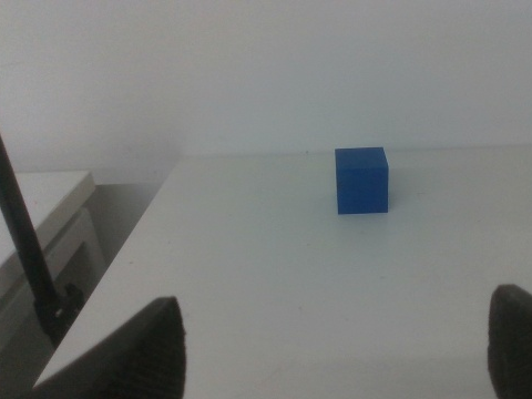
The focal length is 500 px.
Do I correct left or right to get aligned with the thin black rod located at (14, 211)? left
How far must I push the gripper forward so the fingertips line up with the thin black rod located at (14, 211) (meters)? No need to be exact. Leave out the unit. 0.33
